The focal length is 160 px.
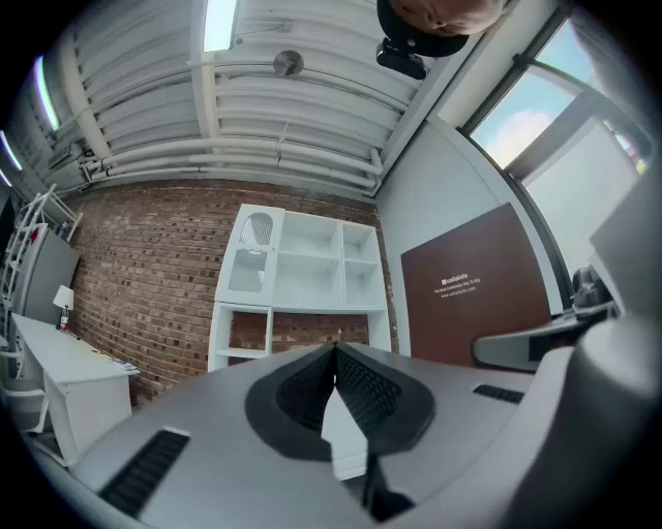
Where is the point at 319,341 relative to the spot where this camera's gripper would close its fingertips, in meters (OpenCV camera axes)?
(-0.096, 0.492, 0.926)

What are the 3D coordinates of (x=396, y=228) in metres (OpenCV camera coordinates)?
(0.638, -0.353, 1.444)

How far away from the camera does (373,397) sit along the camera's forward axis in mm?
65

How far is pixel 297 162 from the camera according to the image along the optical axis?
129.6cm

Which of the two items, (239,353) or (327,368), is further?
(239,353)

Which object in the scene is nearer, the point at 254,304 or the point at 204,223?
the point at 254,304

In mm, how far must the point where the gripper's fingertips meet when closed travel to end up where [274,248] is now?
846

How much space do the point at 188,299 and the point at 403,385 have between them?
135.0 cm

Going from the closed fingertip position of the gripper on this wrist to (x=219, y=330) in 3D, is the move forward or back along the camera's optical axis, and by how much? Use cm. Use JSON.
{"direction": "forward", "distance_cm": 55.5}

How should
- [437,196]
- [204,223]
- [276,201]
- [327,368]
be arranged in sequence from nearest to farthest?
1. [327,368]
2. [437,196]
3. [204,223]
4. [276,201]

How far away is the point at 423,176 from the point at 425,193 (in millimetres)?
177

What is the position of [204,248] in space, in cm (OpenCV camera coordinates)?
(-102.2, -13.1, 104.7)

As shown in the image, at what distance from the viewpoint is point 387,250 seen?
5.107 feet

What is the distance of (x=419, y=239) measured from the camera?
1.164 meters

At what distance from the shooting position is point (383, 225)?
165.4cm

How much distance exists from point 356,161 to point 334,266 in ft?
3.332

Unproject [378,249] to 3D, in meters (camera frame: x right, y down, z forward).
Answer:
(0.346, -0.114, 1.132)

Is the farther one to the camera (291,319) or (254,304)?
(291,319)

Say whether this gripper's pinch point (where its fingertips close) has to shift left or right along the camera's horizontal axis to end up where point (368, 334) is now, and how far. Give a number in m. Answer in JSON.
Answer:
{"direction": "right", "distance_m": 0.286}

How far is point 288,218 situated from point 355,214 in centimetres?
84.9

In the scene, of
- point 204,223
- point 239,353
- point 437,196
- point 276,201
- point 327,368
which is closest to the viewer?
point 327,368

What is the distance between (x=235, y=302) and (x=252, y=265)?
8.69 inches

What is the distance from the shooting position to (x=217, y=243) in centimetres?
110.0

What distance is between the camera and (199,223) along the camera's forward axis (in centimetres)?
110.6

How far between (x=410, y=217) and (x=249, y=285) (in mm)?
1355

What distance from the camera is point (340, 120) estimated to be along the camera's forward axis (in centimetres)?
123.1

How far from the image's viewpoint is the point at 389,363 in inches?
2.90
